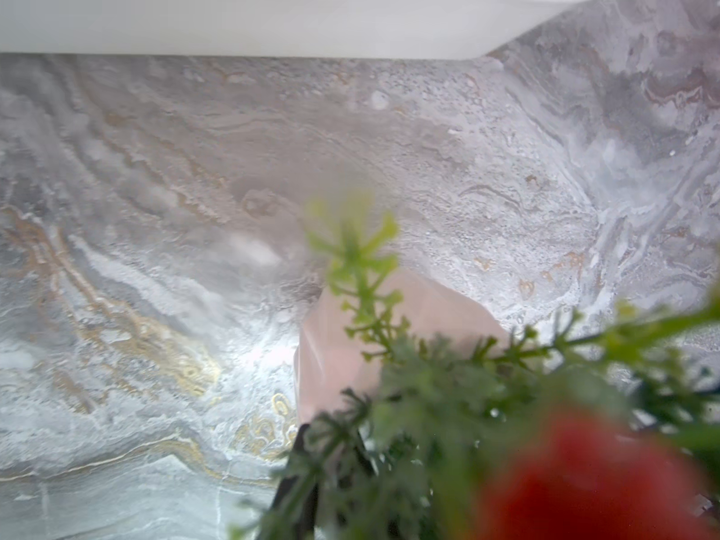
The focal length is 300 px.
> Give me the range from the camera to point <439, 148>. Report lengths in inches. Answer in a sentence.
Along the camera's viewing axis, point <439, 148> is 7.9 in out.
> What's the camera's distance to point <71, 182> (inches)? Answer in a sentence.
Point <71, 182> is at a depth of 5.8 in.
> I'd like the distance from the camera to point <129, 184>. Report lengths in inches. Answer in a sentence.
The distance between the lens and point <129, 184> is 6.1 in.
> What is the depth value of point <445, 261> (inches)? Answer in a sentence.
Point <445, 261> appears at a camera distance of 8.6 in.
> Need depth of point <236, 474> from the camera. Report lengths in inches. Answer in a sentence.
The camera depth at point <236, 474> is 8.1 in.
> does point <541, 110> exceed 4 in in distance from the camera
Yes
